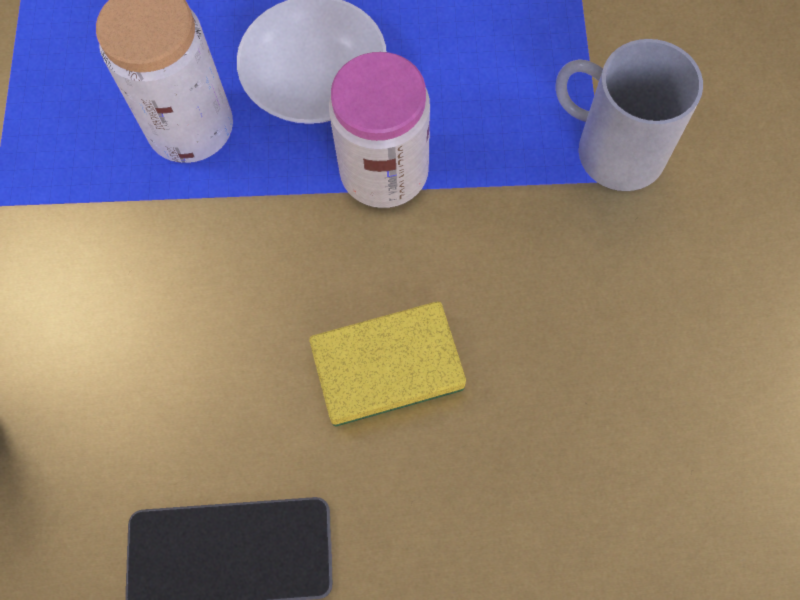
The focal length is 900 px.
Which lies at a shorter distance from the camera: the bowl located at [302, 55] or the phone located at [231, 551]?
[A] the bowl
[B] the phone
B
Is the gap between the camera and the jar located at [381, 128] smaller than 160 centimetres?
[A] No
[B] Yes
B
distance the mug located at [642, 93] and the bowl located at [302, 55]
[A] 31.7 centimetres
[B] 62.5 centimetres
A
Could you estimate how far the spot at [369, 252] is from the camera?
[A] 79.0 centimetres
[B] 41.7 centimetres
A
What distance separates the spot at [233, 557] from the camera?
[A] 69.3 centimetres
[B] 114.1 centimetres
A
